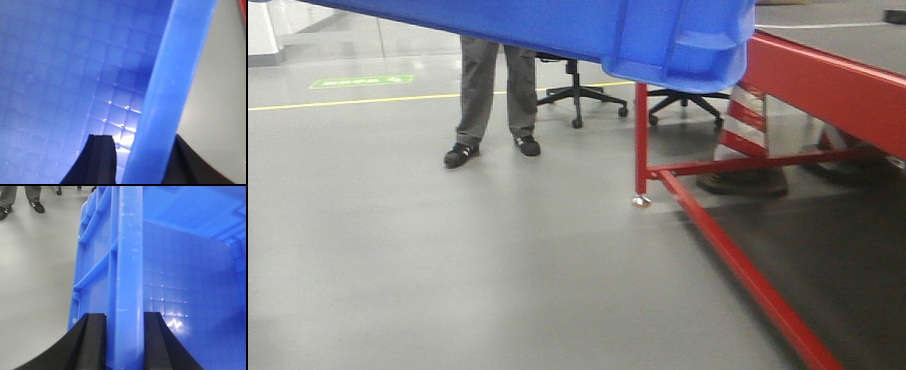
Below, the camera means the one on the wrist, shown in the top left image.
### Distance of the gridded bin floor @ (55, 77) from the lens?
25.3 centimeters.

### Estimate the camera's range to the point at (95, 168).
8.8 centimeters.

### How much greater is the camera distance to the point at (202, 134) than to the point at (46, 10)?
71.5 centimeters.

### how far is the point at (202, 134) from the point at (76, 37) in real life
87.0 centimeters.

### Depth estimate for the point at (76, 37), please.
26.0 centimeters.

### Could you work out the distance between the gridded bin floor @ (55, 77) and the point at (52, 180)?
12.0 centimeters.

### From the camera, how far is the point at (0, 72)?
29.1 centimeters.

